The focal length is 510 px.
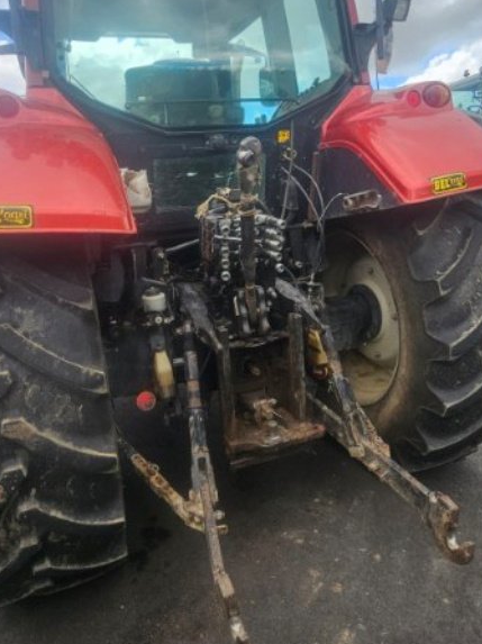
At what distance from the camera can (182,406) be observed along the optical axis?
1.81 metres

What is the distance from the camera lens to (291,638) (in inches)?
61.0

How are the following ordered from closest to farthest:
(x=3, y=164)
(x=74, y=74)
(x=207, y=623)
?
(x=3, y=164)
(x=207, y=623)
(x=74, y=74)

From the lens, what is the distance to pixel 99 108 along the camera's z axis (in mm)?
1965

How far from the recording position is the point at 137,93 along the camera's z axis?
2034 millimetres

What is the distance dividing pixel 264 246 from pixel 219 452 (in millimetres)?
1260

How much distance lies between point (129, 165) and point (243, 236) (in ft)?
2.47

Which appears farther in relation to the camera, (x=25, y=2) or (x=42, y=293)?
(x=25, y=2)

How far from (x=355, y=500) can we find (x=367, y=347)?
63 cm

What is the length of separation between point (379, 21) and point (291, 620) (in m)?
2.52

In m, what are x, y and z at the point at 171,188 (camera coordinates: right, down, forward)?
(-0.30, -0.58, 2.12)

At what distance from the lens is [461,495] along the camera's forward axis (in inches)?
86.2

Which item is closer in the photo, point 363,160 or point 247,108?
point 363,160

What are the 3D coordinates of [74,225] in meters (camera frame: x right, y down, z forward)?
(-0.44, -0.26, 1.30)

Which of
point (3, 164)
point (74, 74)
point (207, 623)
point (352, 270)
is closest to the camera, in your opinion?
point (3, 164)

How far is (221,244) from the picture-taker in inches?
66.1

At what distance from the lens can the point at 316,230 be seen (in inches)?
88.2

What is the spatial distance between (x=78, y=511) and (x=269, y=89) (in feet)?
6.13

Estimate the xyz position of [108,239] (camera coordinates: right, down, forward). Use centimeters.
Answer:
(-46, -29, 172)

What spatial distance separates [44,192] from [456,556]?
1336 millimetres

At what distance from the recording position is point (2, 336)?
1.30 metres

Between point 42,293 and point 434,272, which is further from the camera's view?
point 434,272

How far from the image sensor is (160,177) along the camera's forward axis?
2.09 m
